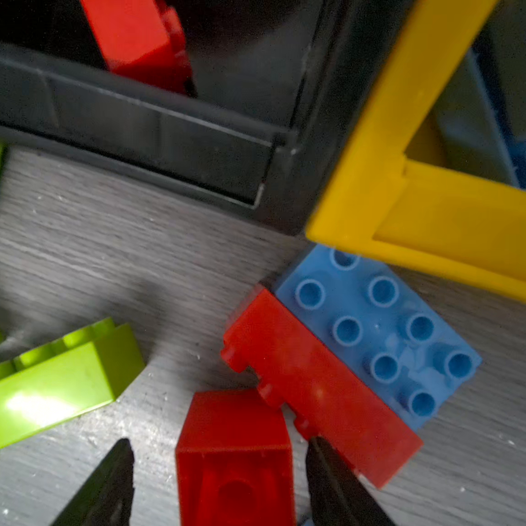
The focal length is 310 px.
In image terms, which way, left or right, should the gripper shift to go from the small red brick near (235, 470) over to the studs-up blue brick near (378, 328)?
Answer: right
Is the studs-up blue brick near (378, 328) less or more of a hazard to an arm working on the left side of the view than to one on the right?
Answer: less
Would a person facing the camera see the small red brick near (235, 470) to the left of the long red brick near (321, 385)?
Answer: no
